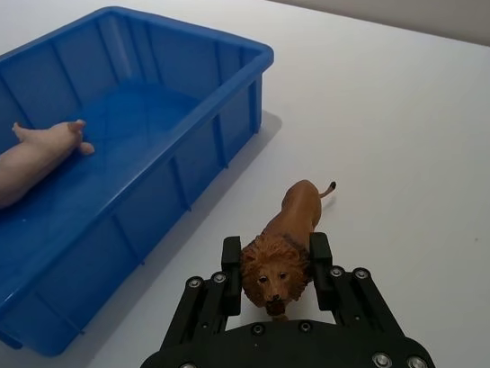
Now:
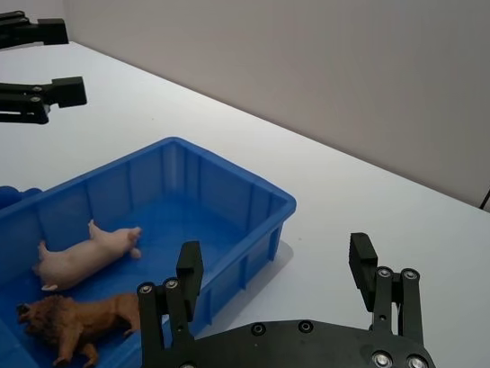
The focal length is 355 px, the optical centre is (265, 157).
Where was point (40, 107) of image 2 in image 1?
out of view
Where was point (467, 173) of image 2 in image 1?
[478, 6]
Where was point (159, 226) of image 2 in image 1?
[116, 118]
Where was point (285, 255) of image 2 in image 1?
[272, 128]
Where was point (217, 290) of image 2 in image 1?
[187, 165]
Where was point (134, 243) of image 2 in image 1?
[80, 136]
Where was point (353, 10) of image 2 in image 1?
out of view
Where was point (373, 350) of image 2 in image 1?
on the gripper
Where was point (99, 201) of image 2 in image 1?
[27, 95]
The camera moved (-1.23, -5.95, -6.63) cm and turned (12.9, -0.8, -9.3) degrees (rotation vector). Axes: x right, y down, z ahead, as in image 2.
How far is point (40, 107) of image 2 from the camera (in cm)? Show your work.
In image 1: out of view, so can't triangulate
Depth by eye ≈ 21.7 cm
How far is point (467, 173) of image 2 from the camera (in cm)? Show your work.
In image 1: (478, 6)
Lens distortion: small
Corrected for the turn = (478, 6) rotated by (-12.9, 0.8, 9.3) degrees = (487, 126)
Shift in y = 126 - 173 = -47 px
Pixels from centre = 126 - 157 = -31 px
Depth = (focal length × move down - pixels from centre × move ahead) / shift = (355 × (-5.95) - (-31) × (-6.63)) / (-47) = (-2112.25 - 205.53) / (-47) = -2317.78 / (-47) = 49.3 cm
